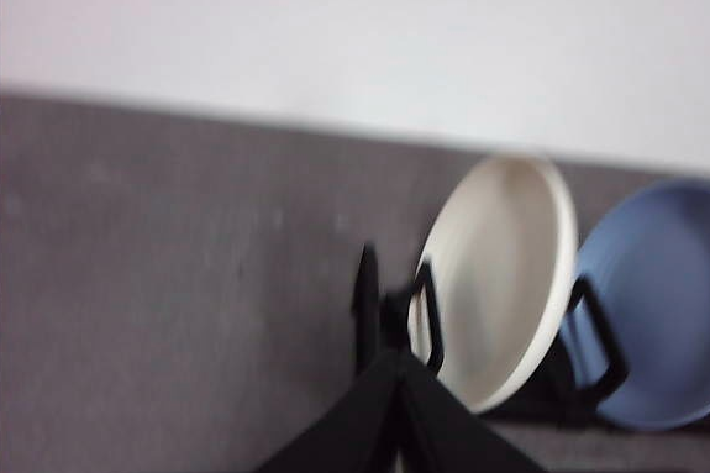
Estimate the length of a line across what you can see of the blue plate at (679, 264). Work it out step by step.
True size: about 18.3 cm
Opposite edges: (665, 181), (699, 417)
Apparent size = sqrt((699 - 665)^2 + (417 - 181)^2) = 238 px
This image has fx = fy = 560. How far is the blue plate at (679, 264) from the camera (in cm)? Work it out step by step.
Distance = focal length * true size / apparent size = 560 * 18.3 / 238 = 43.1 cm
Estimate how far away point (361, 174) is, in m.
0.652
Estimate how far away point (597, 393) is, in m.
0.437
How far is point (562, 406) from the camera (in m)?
0.452
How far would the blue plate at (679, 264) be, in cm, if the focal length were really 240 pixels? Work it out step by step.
Distance = focal length * true size / apparent size = 240 * 18.3 / 238 = 18.5 cm
